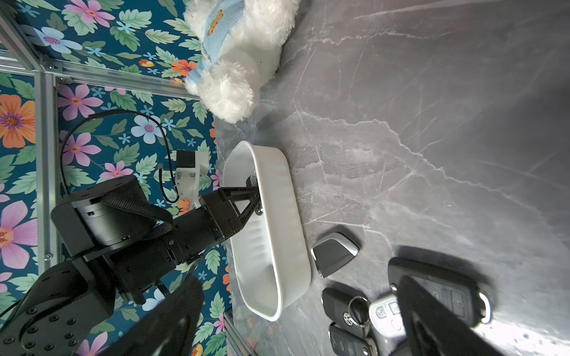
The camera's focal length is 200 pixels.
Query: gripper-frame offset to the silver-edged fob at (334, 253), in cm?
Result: 5.0 centimetres right, then 9.6 centimetres down, then 11.1 centimetres forward
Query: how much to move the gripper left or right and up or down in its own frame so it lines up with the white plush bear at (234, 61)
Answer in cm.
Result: 6.7 centimetres left, then 9.3 centimetres up
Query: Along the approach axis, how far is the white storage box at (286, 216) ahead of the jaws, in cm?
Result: 16.5 centimetres
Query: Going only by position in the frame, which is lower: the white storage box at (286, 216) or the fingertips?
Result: the fingertips
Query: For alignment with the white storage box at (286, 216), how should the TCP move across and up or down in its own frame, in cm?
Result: 0.8 centimetres left, then 8.8 centimetres down
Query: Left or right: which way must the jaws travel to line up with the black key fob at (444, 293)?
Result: right
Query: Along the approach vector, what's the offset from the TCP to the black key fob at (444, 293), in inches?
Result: 1.3 inches
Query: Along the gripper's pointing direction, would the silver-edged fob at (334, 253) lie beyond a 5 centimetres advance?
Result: yes
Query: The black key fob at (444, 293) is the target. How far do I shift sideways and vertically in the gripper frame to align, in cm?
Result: 11.3 centimetres right, then 5.3 centimetres down
